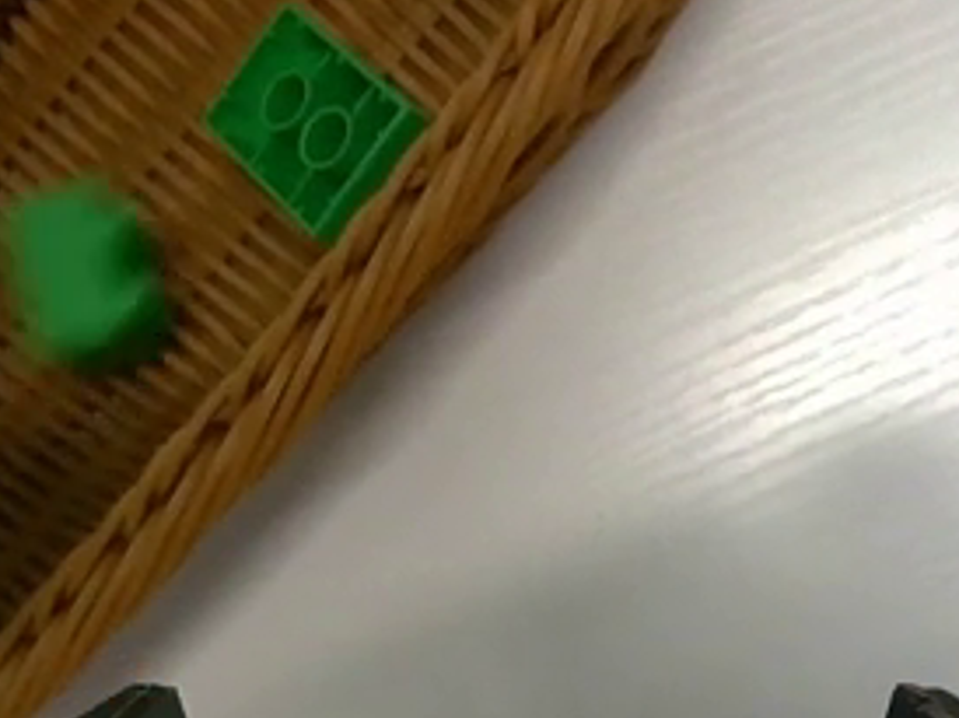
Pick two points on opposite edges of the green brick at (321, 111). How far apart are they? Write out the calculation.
True size: about 3.2 cm
Opposite edges: (262, 183), (362, 62)
Apparent size = sqrt((362 - 262)^2 + (183 - 62)^2) = 157 px
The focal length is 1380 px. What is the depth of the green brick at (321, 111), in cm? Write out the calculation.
Depth = focal length * true size / apparent size = 1380 * 3.2 / 157 = 28.1 cm
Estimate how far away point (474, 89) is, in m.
0.238
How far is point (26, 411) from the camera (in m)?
0.317
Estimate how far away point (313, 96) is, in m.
0.275
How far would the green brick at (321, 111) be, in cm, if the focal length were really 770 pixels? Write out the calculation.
Depth = focal length * true size / apparent size = 770 * 3.2 / 157 = 15.7 cm
